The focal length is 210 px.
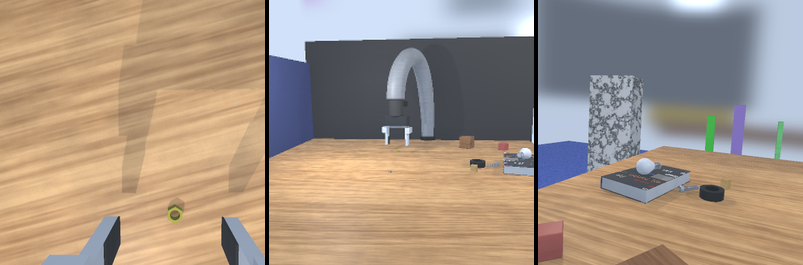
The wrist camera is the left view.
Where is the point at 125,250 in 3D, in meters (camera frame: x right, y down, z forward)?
(-0.004, 0.108, 0.194)

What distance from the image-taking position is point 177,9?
0.18 meters

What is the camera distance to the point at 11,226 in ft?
0.70

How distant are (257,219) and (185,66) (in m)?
0.15

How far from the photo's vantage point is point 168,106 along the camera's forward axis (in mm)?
184

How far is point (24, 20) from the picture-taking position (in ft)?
0.67

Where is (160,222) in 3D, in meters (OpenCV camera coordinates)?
(0.027, 0.082, 0.188)

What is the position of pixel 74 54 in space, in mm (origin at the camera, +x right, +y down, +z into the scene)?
(-50, -70, 198)

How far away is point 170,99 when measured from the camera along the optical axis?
184 mm

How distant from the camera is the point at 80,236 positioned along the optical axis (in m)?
0.20

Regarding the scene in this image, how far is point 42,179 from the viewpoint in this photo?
206mm

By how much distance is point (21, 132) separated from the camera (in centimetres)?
20.9

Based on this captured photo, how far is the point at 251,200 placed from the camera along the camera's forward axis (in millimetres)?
173
